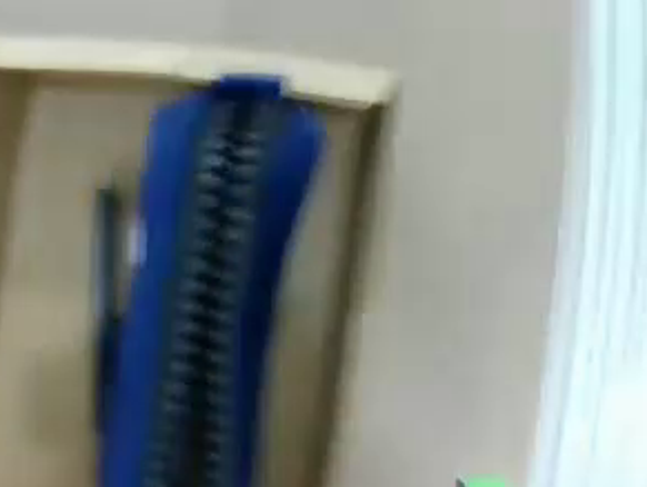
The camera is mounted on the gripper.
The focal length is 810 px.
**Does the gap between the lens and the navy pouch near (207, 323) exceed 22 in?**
no

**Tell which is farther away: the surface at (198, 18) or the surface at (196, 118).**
the surface at (198, 18)

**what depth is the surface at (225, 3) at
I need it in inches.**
about 16.7 in

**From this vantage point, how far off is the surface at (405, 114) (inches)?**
about 17.1 in

